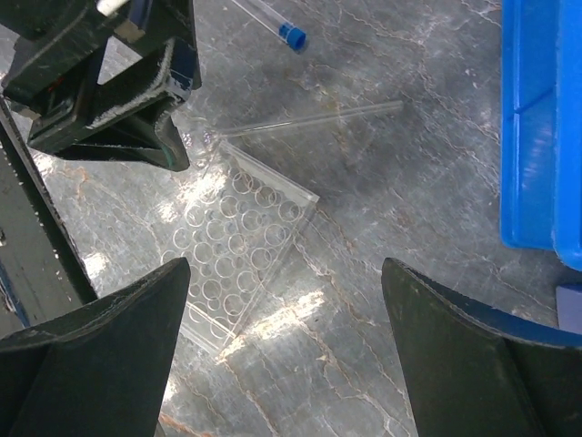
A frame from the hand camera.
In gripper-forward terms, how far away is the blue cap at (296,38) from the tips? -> Roughly 0.188 m.
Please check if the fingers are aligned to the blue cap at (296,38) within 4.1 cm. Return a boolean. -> True
